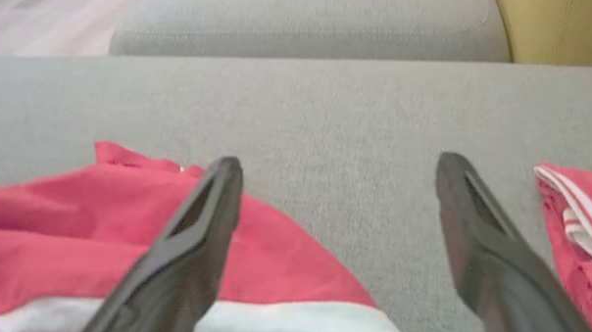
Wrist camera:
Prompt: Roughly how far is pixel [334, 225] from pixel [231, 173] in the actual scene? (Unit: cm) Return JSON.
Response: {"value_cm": 17.9}

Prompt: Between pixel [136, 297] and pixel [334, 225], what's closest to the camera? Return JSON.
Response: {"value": "pixel [136, 297]"}

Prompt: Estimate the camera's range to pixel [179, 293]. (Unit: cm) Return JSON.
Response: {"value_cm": 8.0}

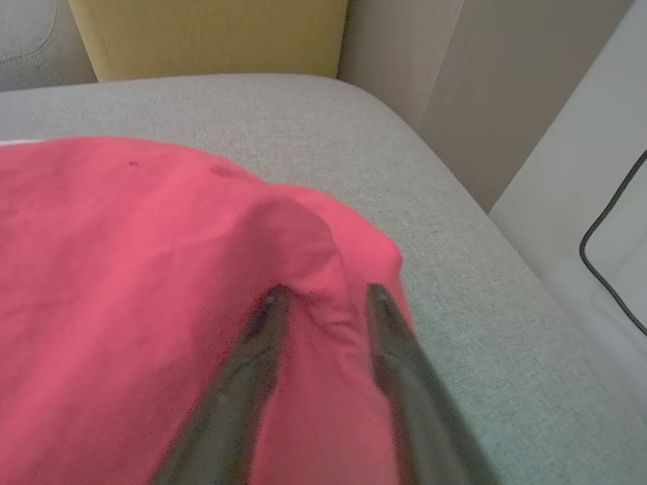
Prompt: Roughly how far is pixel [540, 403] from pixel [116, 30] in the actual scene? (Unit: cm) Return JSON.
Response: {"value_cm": 46.8}

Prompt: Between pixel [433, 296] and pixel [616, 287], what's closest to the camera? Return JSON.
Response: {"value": "pixel [433, 296]"}

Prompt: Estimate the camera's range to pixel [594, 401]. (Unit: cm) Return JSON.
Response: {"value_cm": 14.9}

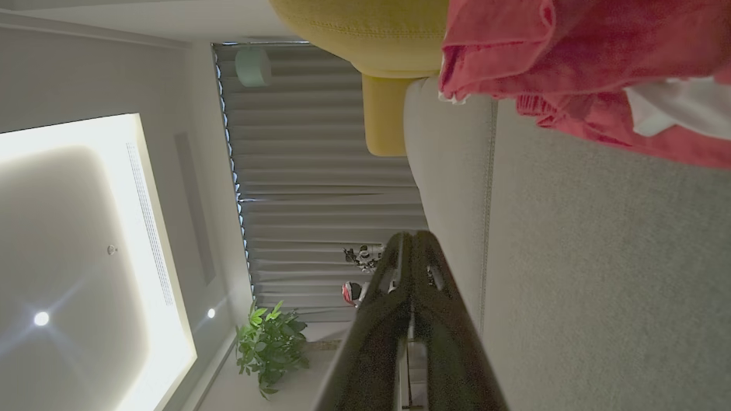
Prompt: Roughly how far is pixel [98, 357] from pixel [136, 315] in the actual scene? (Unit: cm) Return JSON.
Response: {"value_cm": 43.6}

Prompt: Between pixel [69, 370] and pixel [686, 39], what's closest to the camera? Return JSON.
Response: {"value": "pixel [686, 39]"}

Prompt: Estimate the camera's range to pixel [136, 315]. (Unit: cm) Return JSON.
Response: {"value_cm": 313.3}

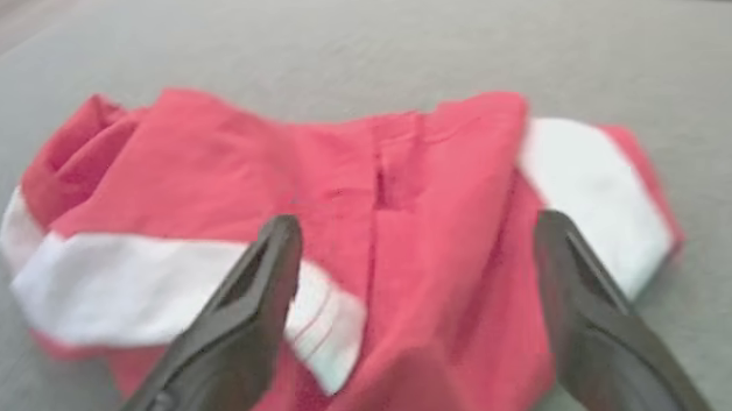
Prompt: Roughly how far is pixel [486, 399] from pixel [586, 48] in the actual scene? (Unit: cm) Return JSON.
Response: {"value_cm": 24.2}

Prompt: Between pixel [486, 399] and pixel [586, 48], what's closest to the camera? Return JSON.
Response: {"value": "pixel [486, 399]"}

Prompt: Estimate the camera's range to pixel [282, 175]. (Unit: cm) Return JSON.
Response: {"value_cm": 21.5}

